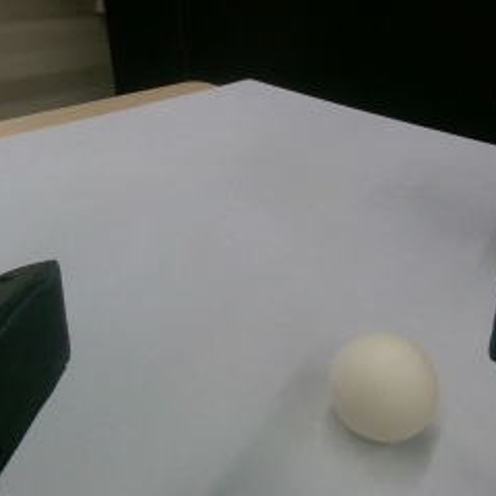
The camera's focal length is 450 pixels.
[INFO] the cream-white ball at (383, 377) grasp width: 38 mm
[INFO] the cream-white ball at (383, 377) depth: 161 mm
